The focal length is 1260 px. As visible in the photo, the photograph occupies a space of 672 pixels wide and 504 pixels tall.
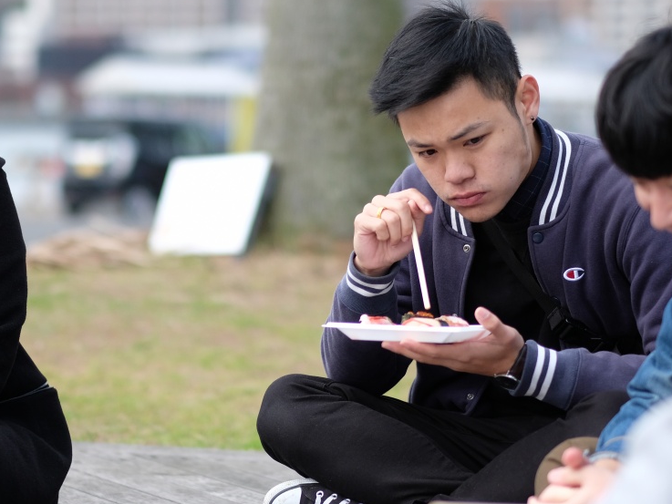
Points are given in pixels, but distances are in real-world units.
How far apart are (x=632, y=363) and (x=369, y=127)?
670 cm

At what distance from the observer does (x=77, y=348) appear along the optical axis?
6.42 meters

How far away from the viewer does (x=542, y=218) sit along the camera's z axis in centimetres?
276

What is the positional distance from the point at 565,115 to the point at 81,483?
35.2 metres

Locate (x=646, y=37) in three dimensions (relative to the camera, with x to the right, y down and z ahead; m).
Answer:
(0.49, -0.34, 2.01)

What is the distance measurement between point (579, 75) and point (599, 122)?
1742 inches

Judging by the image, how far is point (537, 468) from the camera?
2.53m

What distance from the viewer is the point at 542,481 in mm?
2267

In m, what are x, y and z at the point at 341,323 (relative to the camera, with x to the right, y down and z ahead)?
(0.01, 0.15, 2.68)

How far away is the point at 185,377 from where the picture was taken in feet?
19.1

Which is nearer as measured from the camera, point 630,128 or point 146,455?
point 630,128

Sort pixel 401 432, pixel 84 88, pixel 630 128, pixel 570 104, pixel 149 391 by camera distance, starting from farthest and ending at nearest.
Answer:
pixel 84 88 → pixel 570 104 → pixel 149 391 → pixel 401 432 → pixel 630 128

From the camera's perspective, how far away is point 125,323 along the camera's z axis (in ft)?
23.1

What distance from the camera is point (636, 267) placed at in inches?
103

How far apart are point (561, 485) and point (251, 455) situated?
236 cm

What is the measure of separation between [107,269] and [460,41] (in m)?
6.32

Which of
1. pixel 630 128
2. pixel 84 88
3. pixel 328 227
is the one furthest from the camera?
pixel 84 88

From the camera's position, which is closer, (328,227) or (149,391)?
(149,391)

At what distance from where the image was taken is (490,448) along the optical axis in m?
2.81

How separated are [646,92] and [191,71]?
4553 cm

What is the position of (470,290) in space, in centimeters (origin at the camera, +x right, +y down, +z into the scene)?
(31, 9, 291)

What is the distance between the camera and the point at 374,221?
2.75 meters

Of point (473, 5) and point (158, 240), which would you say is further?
point (158, 240)
